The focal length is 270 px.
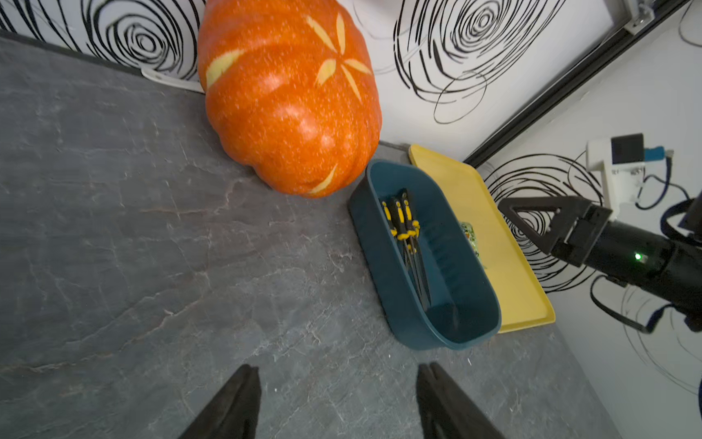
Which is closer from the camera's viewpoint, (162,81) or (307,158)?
(307,158)

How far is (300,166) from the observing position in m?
0.263

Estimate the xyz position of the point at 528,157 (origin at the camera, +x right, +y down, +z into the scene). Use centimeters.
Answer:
(44.4, -14.4, 71.1)

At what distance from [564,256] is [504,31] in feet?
1.300

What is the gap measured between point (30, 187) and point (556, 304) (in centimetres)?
88.0

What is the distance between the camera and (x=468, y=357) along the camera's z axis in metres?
0.392

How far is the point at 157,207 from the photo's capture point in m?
0.249

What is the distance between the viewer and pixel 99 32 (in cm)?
29.8

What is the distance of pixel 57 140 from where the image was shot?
0.751 feet

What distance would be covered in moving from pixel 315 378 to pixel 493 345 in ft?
1.056

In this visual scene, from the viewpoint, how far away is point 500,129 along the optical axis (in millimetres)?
737

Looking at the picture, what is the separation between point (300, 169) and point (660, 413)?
2.515ft

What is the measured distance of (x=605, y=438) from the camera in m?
0.482

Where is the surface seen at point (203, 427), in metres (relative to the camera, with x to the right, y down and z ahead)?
(-0.035, 0.047, 0.063)

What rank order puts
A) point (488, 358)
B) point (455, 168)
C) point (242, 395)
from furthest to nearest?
point (455, 168)
point (488, 358)
point (242, 395)

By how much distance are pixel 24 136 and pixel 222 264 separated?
189 mm

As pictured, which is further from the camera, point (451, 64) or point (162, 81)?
point (451, 64)

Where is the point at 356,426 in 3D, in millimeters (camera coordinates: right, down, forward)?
(4, 179, 251)

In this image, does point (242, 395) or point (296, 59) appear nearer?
point (242, 395)

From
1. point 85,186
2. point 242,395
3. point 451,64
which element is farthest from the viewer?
point 451,64

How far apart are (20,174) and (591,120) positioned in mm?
903

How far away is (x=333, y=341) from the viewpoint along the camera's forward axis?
282mm

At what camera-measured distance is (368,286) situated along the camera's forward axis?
0.351m
